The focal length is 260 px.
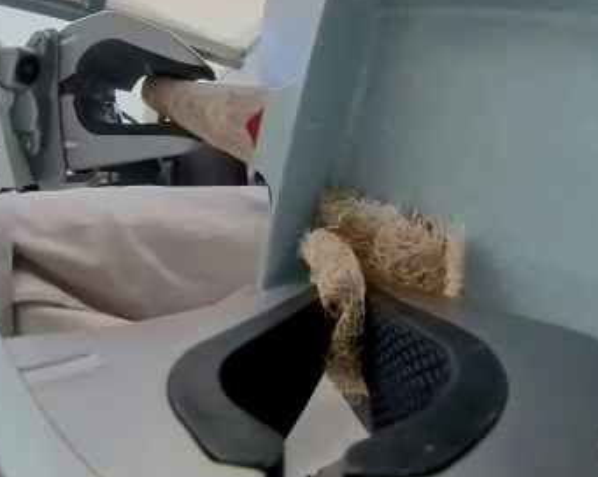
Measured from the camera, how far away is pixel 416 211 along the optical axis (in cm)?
9.9

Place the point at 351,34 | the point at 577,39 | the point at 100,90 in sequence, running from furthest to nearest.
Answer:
1. the point at 100,90
2. the point at 351,34
3. the point at 577,39

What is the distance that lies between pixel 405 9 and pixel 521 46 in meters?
0.052

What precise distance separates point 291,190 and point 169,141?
99mm

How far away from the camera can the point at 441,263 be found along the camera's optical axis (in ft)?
0.342

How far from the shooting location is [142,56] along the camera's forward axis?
0.132 metres

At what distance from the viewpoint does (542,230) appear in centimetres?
6.8

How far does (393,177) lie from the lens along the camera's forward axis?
10.3 cm

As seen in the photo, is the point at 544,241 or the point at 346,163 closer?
the point at 544,241

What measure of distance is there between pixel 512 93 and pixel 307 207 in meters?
0.095

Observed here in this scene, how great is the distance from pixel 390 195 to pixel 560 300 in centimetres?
7.5

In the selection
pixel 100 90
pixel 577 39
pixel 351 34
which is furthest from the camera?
pixel 100 90

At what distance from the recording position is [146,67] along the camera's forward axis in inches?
5.70

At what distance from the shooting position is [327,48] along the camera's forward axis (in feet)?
0.284

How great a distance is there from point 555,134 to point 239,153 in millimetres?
131

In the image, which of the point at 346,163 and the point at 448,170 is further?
the point at 346,163

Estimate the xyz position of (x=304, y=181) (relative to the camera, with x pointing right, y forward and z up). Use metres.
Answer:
(0.002, 0.110, 0.024)

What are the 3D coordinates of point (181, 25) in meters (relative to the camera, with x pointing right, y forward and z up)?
(-0.601, 0.944, 0.938)

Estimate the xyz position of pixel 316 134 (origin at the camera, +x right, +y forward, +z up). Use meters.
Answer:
(0.007, 0.103, 0.042)

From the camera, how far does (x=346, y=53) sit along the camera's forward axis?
0.091m

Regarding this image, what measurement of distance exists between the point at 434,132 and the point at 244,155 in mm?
86

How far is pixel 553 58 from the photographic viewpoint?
5.0 centimetres

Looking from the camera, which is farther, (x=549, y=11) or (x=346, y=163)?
(x=346, y=163)
